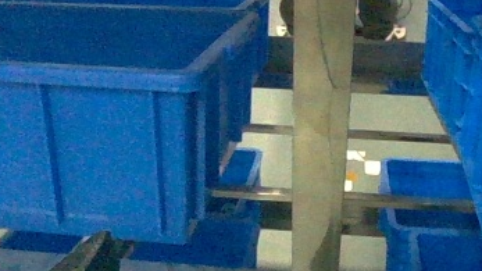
fingertip-to-blue crate located at [65, 118] distance (centimetres) = 44.8
